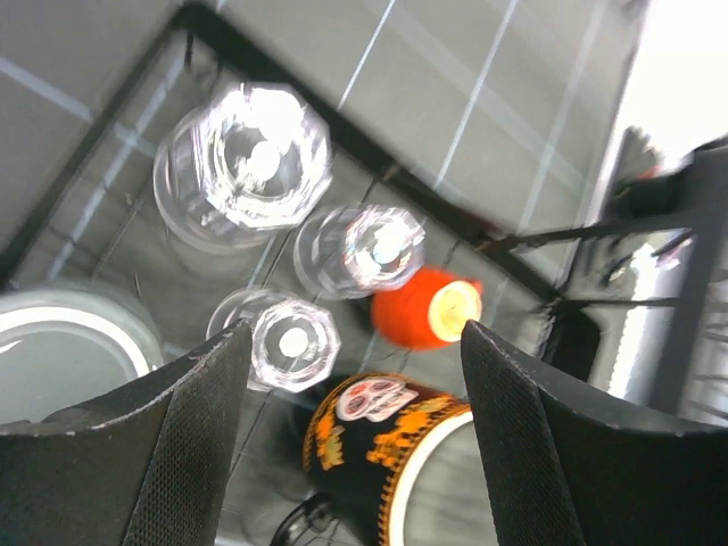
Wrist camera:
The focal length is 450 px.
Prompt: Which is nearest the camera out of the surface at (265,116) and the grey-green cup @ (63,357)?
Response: the grey-green cup @ (63,357)

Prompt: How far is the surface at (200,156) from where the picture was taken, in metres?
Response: around 0.194 metres

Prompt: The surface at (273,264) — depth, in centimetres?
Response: around 32.1 centimetres

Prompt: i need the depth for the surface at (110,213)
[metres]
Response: around 0.273 metres

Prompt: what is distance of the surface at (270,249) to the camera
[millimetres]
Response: around 320 millimetres

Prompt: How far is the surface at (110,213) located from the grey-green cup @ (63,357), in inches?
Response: around 5.3 inches

